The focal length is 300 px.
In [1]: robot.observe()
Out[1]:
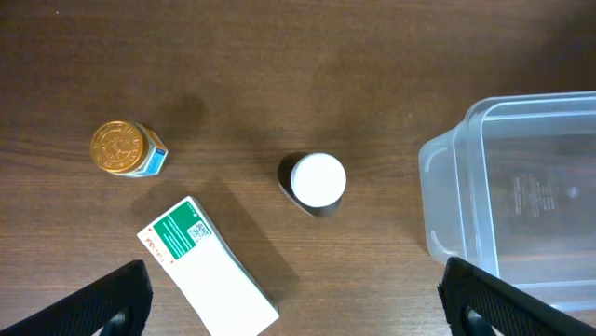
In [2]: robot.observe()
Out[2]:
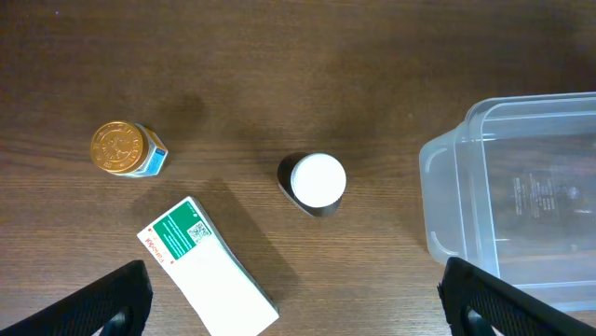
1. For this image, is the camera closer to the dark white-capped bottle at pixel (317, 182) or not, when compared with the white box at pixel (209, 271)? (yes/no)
yes
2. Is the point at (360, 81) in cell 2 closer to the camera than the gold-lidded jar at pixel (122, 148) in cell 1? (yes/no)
no
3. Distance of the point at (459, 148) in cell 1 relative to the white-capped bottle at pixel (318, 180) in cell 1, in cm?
10.6 cm
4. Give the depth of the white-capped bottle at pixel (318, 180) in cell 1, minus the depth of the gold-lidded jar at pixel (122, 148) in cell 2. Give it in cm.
-5.7 cm
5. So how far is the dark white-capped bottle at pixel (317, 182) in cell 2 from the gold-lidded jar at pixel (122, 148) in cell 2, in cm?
15.2 cm
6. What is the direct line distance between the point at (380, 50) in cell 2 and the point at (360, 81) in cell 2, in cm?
3.8 cm
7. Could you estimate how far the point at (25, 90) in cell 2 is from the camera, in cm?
27.3 cm
